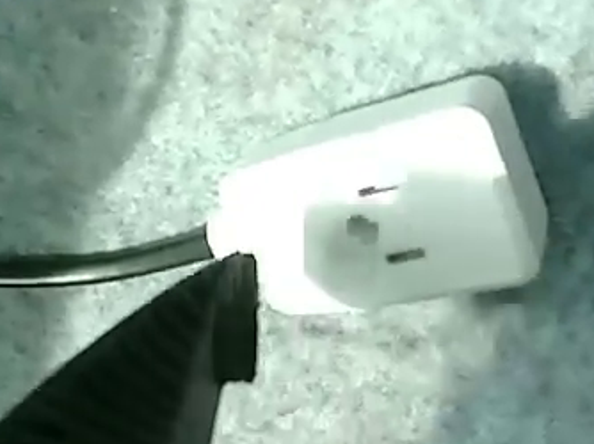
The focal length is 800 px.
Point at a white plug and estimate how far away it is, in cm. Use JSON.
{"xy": [406, 199], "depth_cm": 13.0}
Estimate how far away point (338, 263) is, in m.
0.14
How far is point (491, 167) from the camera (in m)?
0.12
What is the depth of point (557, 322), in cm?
15.3
